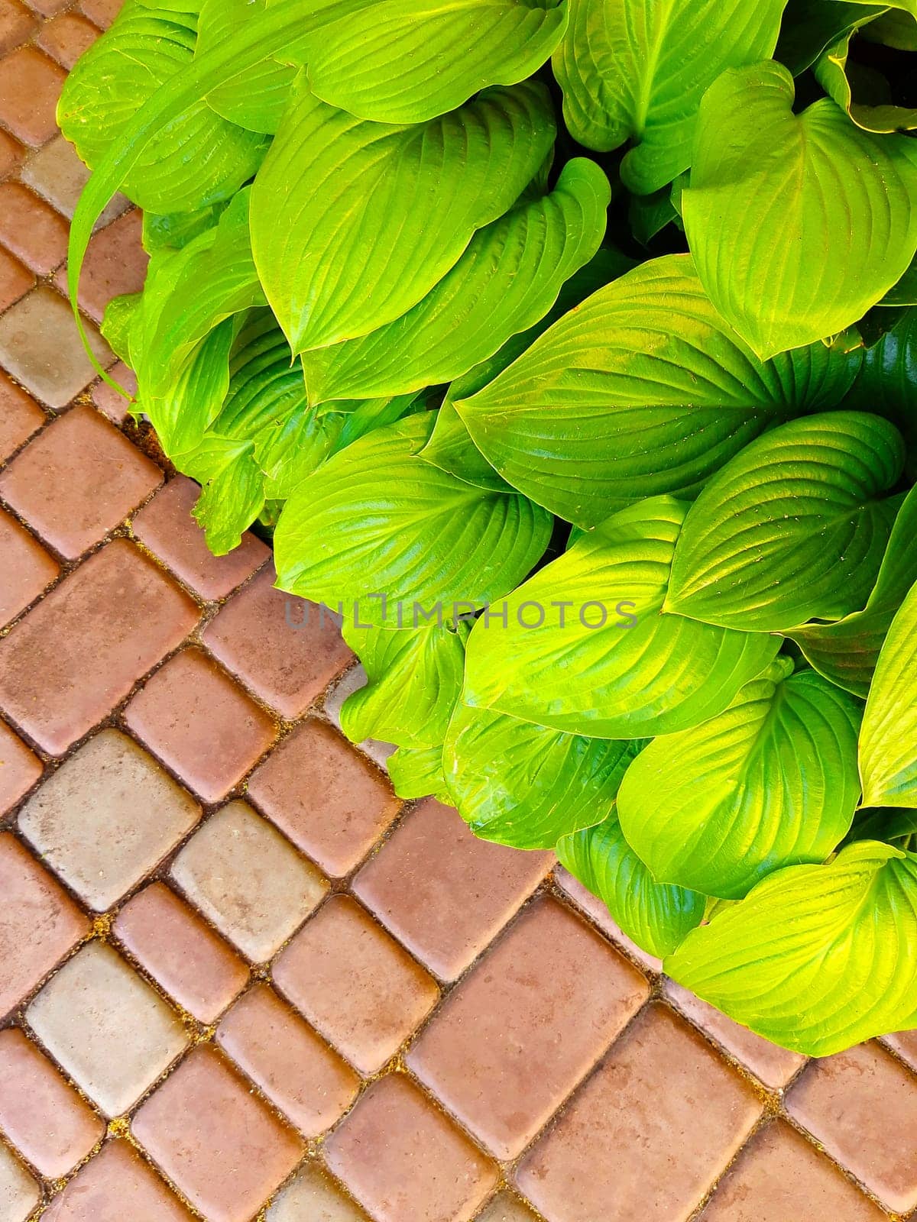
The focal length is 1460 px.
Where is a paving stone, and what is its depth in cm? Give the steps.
Position in the image: (525, 1026)
Edge pixels: (458, 1118), (596, 935)
Size in pixels = sqrt((596 - 458)**2 + (1118 - 935)**2) = 229 px
Actual size ~ 16.7 cm
Distance from the camera = focal length * actual size / size in pixels = 1460 * 16.7 / 229 = 106.5 cm
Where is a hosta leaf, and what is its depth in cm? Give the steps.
Position in the image: (639, 397)
Edge pixels: (474, 438), (859, 353)
Size in pixels = sqrt((859 - 474)**2 + (438 - 353)**2) = 394 px
Actual size ~ 21.9 cm
Distance from the camera = focal length * actual size / size in pixels = 1460 * 21.9 / 394 = 81.2 cm
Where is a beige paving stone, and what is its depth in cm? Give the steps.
Position in the image: (108, 818)
Edge pixels: (55, 869), (159, 767)
Size in pixels = sqrt((159 - 55)**2 + (869 - 767)**2) = 146 px
Actual size ~ 11.1 cm
Distance from the camera = focal length * actual size / size in pixels = 1460 * 11.1 / 146 = 111.0 cm
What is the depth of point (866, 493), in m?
0.829
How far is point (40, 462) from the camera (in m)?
1.193
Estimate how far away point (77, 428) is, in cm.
120.5
